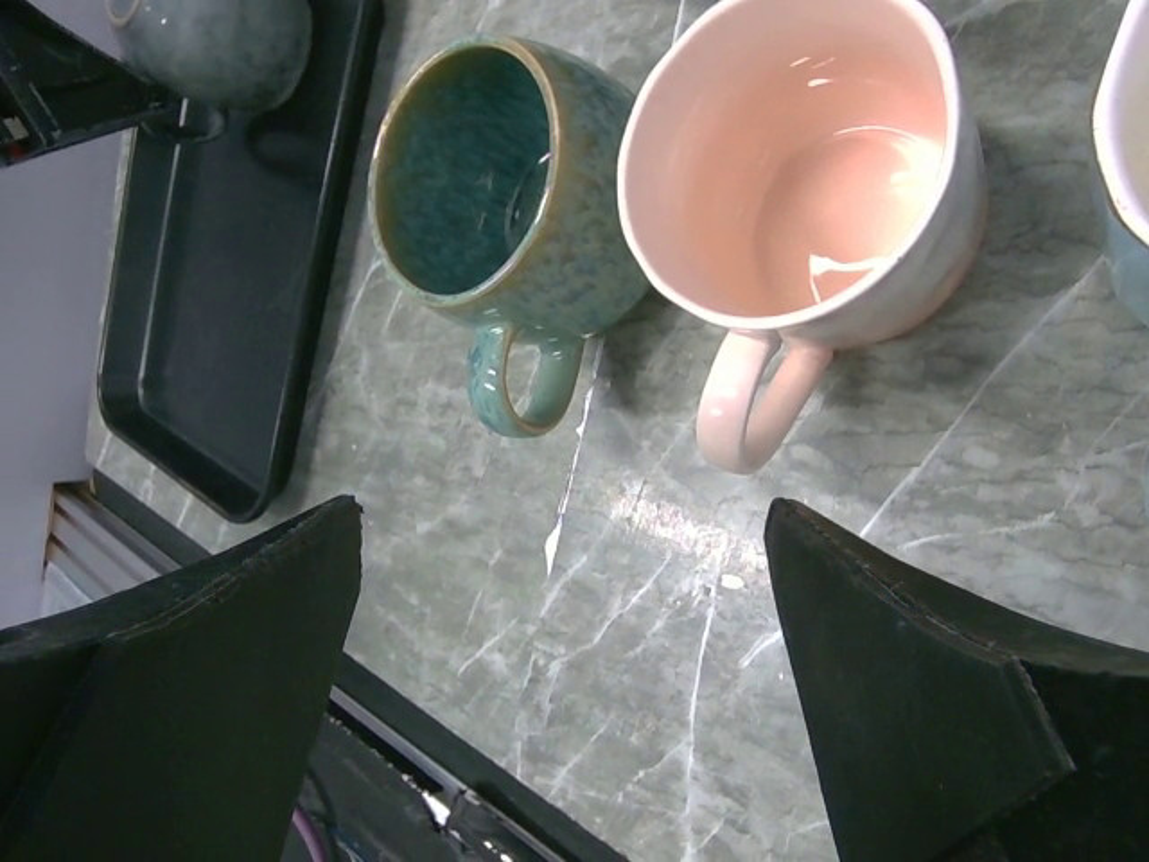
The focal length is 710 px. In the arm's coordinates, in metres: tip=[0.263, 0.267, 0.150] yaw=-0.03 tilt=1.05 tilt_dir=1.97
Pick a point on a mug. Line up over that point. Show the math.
Mug: at (803, 171)
Spot straight below the gripper: (794, 487)
Error right in the image ≈ 0.009 m
Error up in the image ≈ 0.113 m
Image right, in the arm's axes = (cos(yaw), sin(yaw)) = (cos(-0.03), sin(-0.03)) = (1.000, -0.030)
Image up, in the arm's axes = (-sin(yaw), cos(yaw)) = (0.030, 1.000)
Move = error right × image right + error up × image up = 0.009 × (1.000, -0.030) + 0.113 × (0.030, 1.000) = (0.012, 0.113) m
Goal = tip + move = (0.263, 0.267) + (0.012, 0.113) = (0.275, 0.380) m
Distance to move = √(0.012² + 0.113²) = 0.114 m
Lined up before the move (within 0.02 m)? 0.114 ≥ 0.02, so no
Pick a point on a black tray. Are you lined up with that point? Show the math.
Black tray: at (228, 219)
Spot straight below the gripper: (794, 487)
Error right in the image ≈ -0.384 m
Error up in the image ≈ 0.171 m
Image right, in the arm's axes = (cos(yaw), sin(yaw)) = (cos(-0.03), sin(-0.03)) = (1.000, -0.030)
Image up, in the arm's axes = (-sin(yaw), cos(yaw)) = (0.030, 1.000)
Move = error right × image right + error up × image up = -0.384 × (1.000, -0.030) + 0.171 × (0.030, 1.000) = (-0.379, 0.183) m
Goal = tip + move = (0.263, 0.267) + (-0.379, 0.183) = (-0.116, 0.450) m
Distance to move = √((-0.379)² + 0.183²) = 0.421 m
Lined up (within 0.02 m)? 0.421 ≥ 0.02, so no
